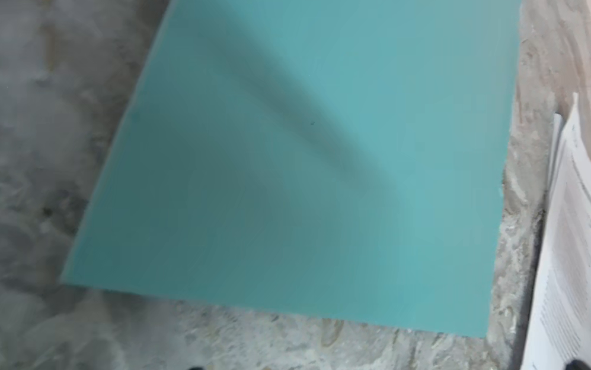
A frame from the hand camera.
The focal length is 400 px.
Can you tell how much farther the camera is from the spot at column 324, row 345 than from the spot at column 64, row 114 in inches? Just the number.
2.1
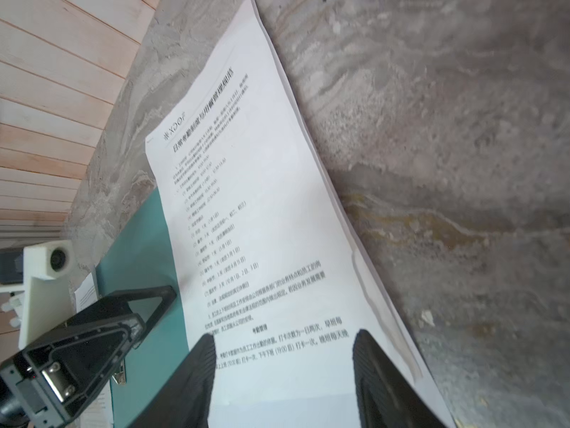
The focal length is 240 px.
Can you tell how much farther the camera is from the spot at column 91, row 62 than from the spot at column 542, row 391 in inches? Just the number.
12.4
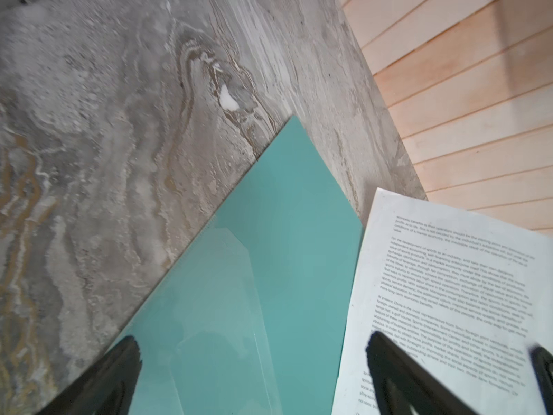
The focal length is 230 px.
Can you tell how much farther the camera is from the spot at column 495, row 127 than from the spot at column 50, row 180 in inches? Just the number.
13.1
